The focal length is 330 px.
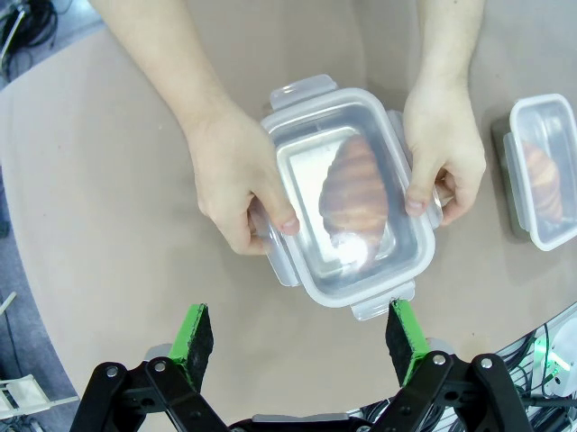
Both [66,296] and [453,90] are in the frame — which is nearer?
[453,90]

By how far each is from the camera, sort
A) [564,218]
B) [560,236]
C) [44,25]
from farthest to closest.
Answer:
[44,25] > [564,218] > [560,236]

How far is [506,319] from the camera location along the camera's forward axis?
15.30 inches

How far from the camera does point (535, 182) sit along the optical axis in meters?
0.325

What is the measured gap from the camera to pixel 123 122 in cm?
34.9

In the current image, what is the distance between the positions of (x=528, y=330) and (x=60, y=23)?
1.965 m

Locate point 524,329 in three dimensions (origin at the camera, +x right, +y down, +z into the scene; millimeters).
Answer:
(365, 169, 392)

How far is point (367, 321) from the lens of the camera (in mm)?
382

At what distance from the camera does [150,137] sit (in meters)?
0.352

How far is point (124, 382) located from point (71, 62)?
438mm

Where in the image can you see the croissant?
[356, 184]

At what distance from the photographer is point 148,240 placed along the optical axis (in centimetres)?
36.5

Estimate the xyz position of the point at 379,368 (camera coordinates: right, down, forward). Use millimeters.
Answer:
(120, 195, 390)

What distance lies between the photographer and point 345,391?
0.393 meters

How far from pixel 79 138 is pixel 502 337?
0.649 m

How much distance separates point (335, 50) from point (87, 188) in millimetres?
346

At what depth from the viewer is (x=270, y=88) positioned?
348 mm
